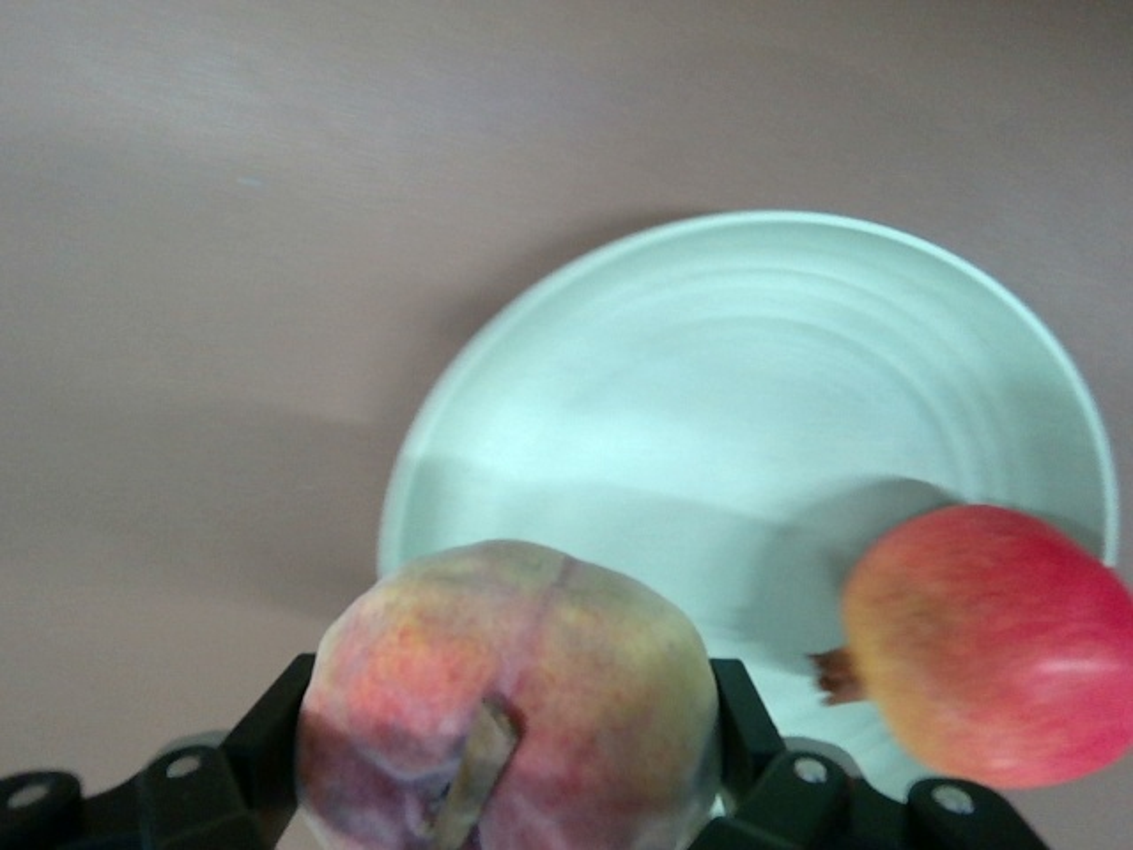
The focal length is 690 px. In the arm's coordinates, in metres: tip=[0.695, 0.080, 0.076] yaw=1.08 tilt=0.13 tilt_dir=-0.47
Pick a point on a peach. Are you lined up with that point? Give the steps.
Peach: pixel (512, 698)
Going straight down, the gripper lands at: (536, 554)
Offset right in the picture ≈ 0.000 m
Offset up in the picture ≈ 0.025 m, ignoring height (the point only appears below the landing spot because of the viewpoint)
Picture right, in the arm's axes = (cos(yaw), sin(yaw)) = (cos(1.08), sin(1.08)) = (0.471, 0.882)
Picture up, in the arm's axes = (-sin(yaw), cos(yaw)) = (-0.882, 0.471)
Move = offset right × picture right + offset up × picture up = 0.000 × (0.471, 0.882) + 0.025 × (-0.882, 0.471) = (-0.022, 0.012) m
Goal = tip + move = (0.695, 0.080) + (-0.022, 0.012) = (0.673, 0.092) m
Distance to move = √((-0.022)² + 0.012²) = 0.025 m
Lined up (within 0.02 m)? 0.025 ≥ 0.02, so no
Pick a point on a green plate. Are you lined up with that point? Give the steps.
Green plate: pixel (742, 408)
Going straight down, the gripper lands at: (536, 554)
Offset right in the picture ≈ 0.067 m
Offset up in the picture ≈ 0.049 m
Picture right, in the arm's axes = (cos(yaw), sin(yaw)) = (cos(1.08), sin(1.08)) = (0.471, 0.882)
Picture up, in the arm's axes = (-sin(yaw), cos(yaw)) = (-0.882, 0.471)
Move = offset right × picture right + offset up × picture up = 0.067 × (0.471, 0.882) + 0.049 × (-0.882, 0.471) = (-0.012, 0.082) m
Goal = tip + move = (0.695, 0.080) + (-0.012, 0.082) = (0.683, 0.162) m
Distance to move = √((-0.012)² + 0.082²) = 0.083 m
Lined up (within 0.02 m)? 0.083 ≥ 0.02, so no
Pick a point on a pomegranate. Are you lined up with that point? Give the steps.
Pomegranate: pixel (992, 645)
Going straight down, the gripper lands at: (536, 554)
Offset right in the picture ≈ 0.118 m
Offset up in the picture ≈ 0.001 m
Picture right, in the arm's axes = (cos(yaw), sin(yaw)) = (cos(1.08), sin(1.08)) = (0.471, 0.882)
Picture up, in the arm's axes = (-sin(yaw), cos(yaw)) = (-0.882, 0.471)
Move = offset right × picture right + offset up × picture up = 0.118 × (0.471, 0.882) + 0.001 × (-0.882, 0.471) = (0.055, 0.105) m
Goal = tip + move = (0.695, 0.080) + (0.055, 0.105) = (0.750, 0.185) m
Distance to move = √(0.055² + 0.105²) = 0.119 m
Lined up (within 0.02 m)? 0.119 ≥ 0.02, so no
